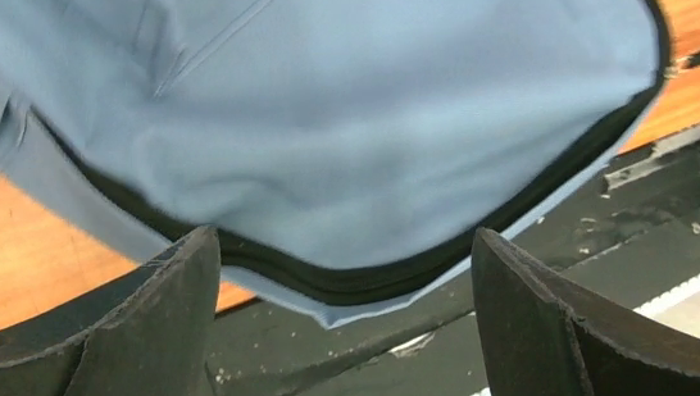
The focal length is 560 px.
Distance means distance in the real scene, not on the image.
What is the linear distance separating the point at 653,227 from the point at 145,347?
1.397 ft

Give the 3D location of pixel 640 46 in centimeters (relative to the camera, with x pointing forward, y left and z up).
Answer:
(28.6, -15.3, 8.0)

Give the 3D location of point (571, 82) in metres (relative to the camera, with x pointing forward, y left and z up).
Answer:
(0.269, -0.109, 0.057)

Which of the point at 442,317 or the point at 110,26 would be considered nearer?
the point at 110,26

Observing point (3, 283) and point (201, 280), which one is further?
point (3, 283)

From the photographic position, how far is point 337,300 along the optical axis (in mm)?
239

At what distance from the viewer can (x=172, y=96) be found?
0.226 metres

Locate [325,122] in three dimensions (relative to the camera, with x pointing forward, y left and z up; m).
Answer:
(0.236, 0.011, 0.032)

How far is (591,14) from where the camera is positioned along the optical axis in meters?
0.287

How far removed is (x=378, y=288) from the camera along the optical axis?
249 mm

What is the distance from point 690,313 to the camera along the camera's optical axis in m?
0.448

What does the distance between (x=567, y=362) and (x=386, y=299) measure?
0.162 meters

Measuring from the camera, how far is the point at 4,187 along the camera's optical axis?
0.278 metres

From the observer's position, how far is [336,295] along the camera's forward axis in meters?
0.240

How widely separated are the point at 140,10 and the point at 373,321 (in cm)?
22.5

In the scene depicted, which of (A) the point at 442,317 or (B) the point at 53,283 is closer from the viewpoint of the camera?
(B) the point at 53,283

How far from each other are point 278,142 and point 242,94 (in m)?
0.025

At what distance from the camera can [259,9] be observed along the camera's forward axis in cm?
22.9

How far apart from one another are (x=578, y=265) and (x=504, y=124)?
18.5 centimetres

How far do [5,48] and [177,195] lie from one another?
0.294 feet

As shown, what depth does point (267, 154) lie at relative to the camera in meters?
0.231

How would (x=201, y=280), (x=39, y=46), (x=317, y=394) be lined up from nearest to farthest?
(x=201, y=280), (x=39, y=46), (x=317, y=394)

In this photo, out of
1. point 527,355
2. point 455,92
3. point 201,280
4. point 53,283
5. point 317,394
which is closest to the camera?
point 527,355
